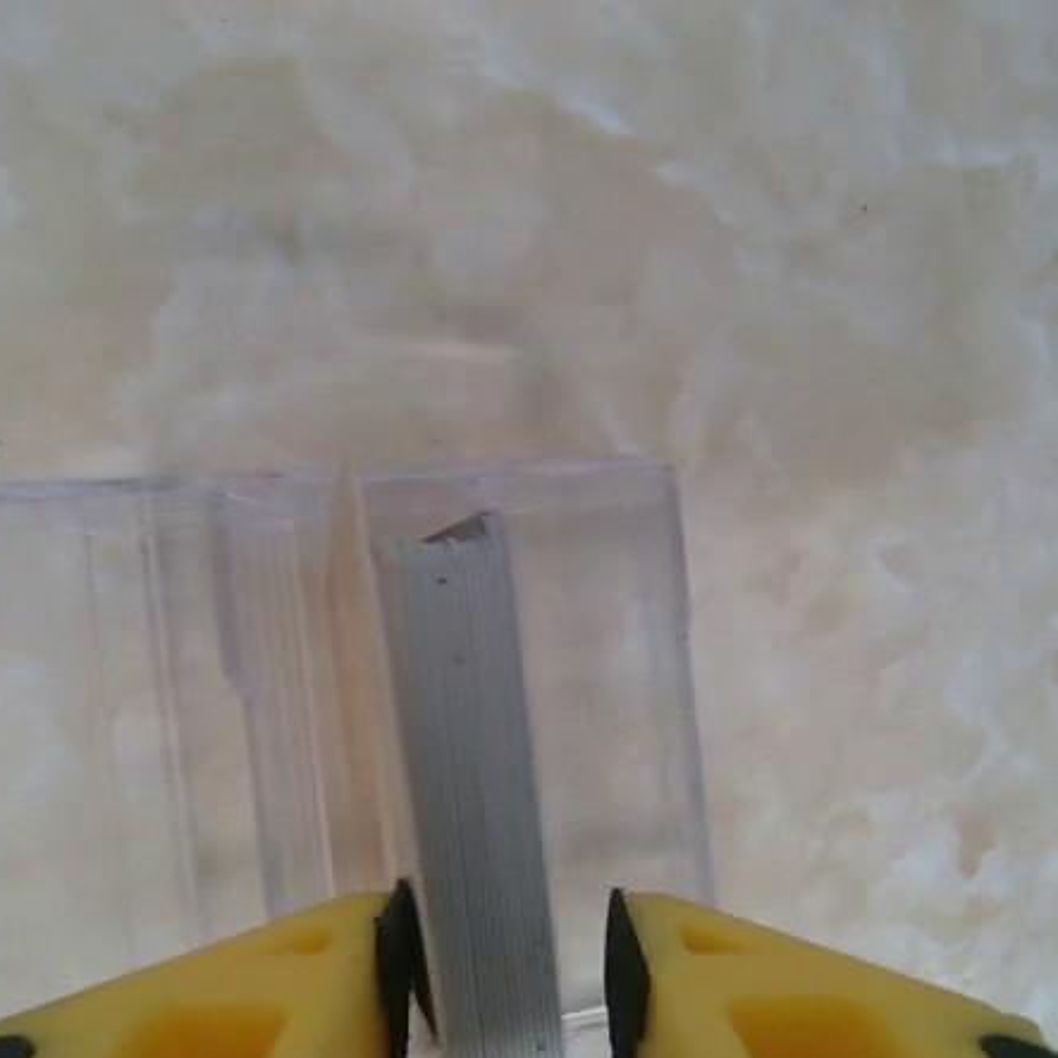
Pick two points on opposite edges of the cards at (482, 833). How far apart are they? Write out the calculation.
True span ≈ 1.4 cm
Edge pixels: (418, 841), (541, 826)
Apparent span = √((541 - 418)² + (841 - 826)²) = 124 px
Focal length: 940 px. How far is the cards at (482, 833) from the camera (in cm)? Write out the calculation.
Depth = focal length · true span / apparent span = 940 · 1.4 / 124 = 10.6 cm
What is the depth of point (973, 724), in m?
0.209
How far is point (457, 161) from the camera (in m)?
0.180
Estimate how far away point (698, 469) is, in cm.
19.2
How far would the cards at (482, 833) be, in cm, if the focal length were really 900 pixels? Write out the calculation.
Depth = focal length · true span / apparent span = 900 · 1.4 / 124 = 10.2 cm
